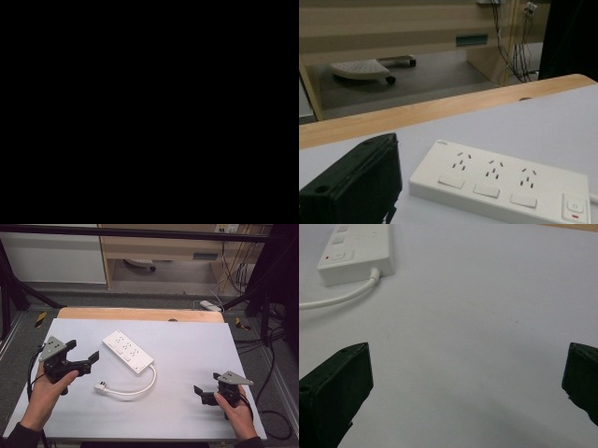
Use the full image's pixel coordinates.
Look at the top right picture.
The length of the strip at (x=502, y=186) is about 21.1 centimeters.
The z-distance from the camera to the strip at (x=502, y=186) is 31.2 centimeters.
